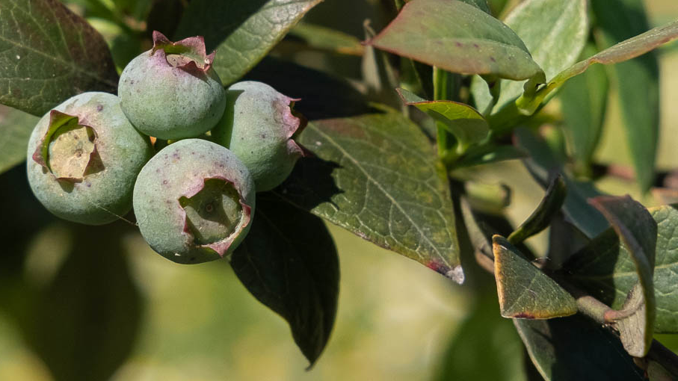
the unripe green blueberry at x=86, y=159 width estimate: 1.3 cm
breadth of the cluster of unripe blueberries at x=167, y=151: 2.6 cm
